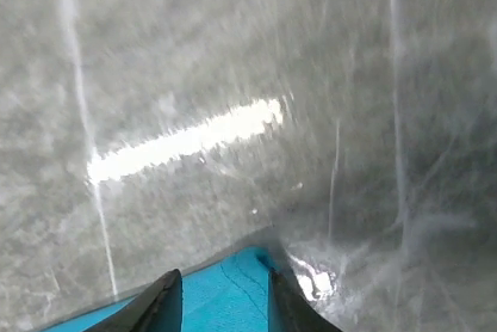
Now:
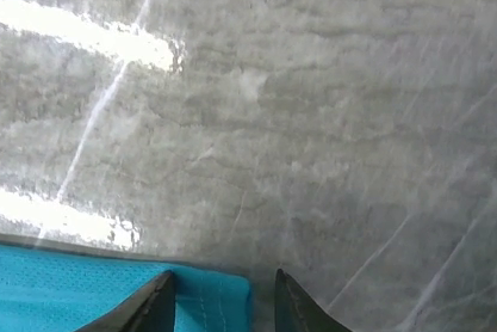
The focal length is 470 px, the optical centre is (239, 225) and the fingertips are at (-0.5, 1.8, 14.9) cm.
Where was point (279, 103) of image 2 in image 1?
[192, 104]
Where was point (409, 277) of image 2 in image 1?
[375, 173]
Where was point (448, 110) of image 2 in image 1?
[307, 24]
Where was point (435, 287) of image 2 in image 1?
[403, 168]
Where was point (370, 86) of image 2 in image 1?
[240, 51]
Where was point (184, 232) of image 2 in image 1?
[193, 236]
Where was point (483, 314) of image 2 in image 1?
[466, 167]
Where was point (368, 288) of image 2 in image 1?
[349, 202]
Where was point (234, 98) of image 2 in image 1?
[163, 121]
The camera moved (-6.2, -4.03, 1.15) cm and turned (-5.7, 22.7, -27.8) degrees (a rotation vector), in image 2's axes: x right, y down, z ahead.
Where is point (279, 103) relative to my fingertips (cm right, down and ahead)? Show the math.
In image 1: (192, 104)
Lens distortion: small
With the camera's turn undone = (192, 104) rotated by (5.7, -22.7, 27.8) degrees = (75, -19)
Parallax in x = 75 - 279 = -204 px
Pixels from centre = 75 - 239 = -164 px
Depth = (focal length * move right - pixels from centre * move ahead) / parallax = (470 * (-6.2) - (-164) * 1.15) / (-204) = (-2914 - (-188.6)) / (-204) = -2725.4 / (-204) = 13.4 cm
Right of the camera = (x - centre x) * depth / focal length = (279 - 239) * 13.4 / 470 = 1.1 cm
Down from the camera = (y - centre y) * depth / focal length = (103 - 225) * 13.4 / 470 = -3.5 cm
Offset = (right, down, depth) - fingertips = (1.1, -3.5, 13.4) - (-0.5, 1.8, 14.9) = (1.6, -5.3, -1.5) cm
If I closed now, would that point be between the fingertips? no
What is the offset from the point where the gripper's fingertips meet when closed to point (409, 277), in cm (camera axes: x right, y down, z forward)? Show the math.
In image 1: (375, 173)
Lens distortion: small
With the camera's turn undone = (375, 173) rotated by (5.7, -22.7, 27.8) degrees = (212, 153)
Parallax in x = 212 - 409 = -197 px
Pixels from centre = 212 - 239 = -27 px
Depth = (focal length * move right - pixels from centre * move ahead) / parallax = (470 * (-6.2) - (-27) * 1.15) / (-197) = (-2914 - (-31.05)) / (-197) = -2882.95 / (-197) = 14.6 cm
Right of the camera = (x - centre x) * depth / focal length = (409 - 239) * 14.6 / 470 = 5.3 cm
Down from the camera = (y - centre y) * depth / focal length = (277 - 225) * 14.6 / 470 = 1.6 cm
Offset = (right, down, depth) - fingertips = (5.3, 1.6, 14.6) - (-0.5, 1.8, 14.9) = (5.8, -0.2, -0.3) cm
If I closed now, would that point be between the fingertips? no
